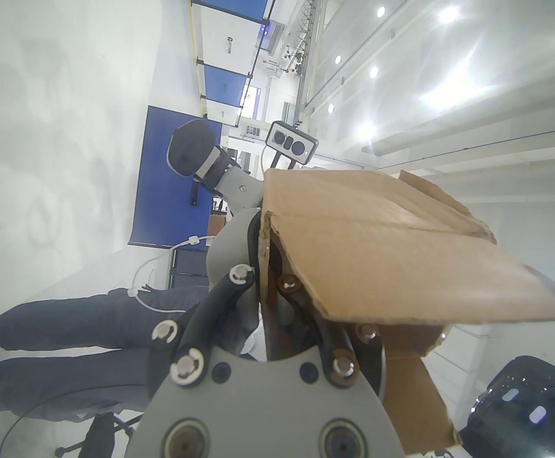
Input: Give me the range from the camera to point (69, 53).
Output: 0.22 m
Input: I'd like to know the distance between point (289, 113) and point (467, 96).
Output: 4.28 m
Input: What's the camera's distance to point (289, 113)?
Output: 6.29 m
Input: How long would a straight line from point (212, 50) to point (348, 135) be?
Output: 3.97 m
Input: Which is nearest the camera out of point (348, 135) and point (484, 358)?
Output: point (484, 358)
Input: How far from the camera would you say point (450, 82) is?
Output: 3.44 m
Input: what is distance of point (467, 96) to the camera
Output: 3.38 m
